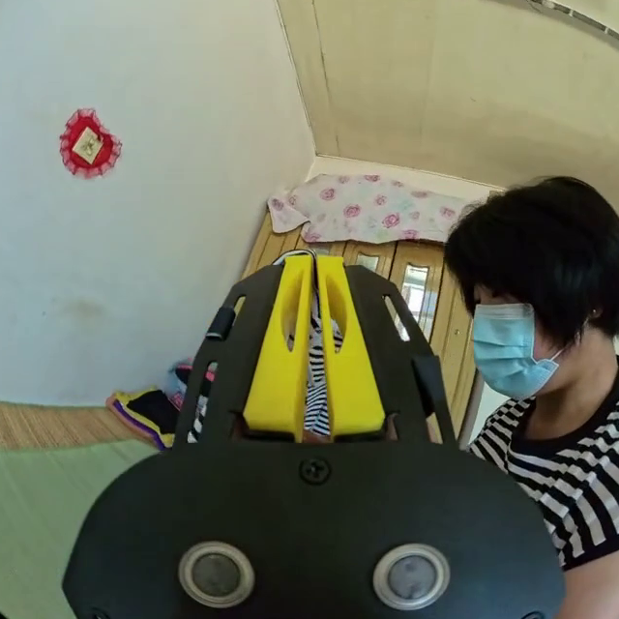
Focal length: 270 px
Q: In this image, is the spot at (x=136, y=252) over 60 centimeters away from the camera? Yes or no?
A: yes
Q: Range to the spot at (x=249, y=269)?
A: approx. 207 centimeters
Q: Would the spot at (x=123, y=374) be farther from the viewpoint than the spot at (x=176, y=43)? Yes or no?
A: yes
